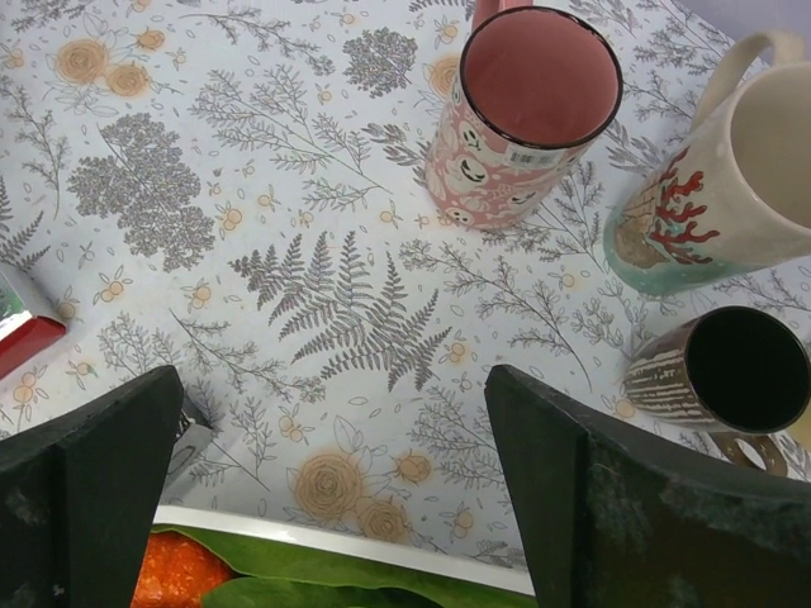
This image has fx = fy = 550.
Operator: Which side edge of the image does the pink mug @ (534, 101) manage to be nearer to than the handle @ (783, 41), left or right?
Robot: left
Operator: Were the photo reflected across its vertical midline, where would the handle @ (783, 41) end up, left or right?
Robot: left
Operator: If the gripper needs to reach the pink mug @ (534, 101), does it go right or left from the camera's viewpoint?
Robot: right
